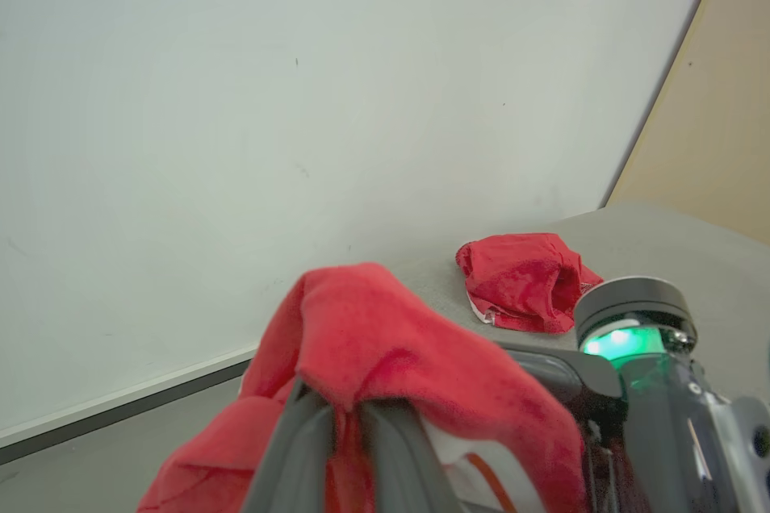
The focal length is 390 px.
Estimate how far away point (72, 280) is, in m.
0.561
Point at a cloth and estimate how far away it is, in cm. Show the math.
Position in the image: (529, 279)
Edges: (529, 234), (529, 331)
Apparent size = 331 - 234 = 97 px
Actual size ≈ 13.5 cm
Depth = focal length · actual size / apparent size = 390 · 13.5 / 97 = 54.3 cm
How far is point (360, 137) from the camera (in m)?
0.726
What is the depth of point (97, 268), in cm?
57.2
